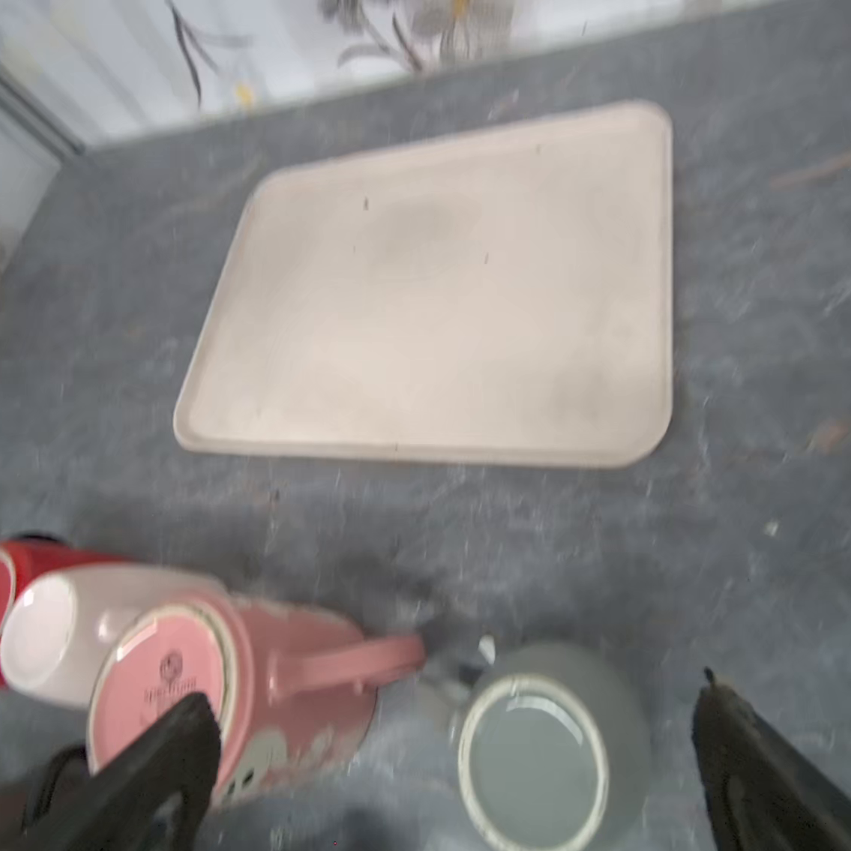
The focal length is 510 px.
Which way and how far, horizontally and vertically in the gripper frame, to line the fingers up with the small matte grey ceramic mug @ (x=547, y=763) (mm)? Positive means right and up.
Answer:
[+33, -81]
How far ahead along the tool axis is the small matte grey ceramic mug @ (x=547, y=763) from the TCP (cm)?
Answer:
4.3
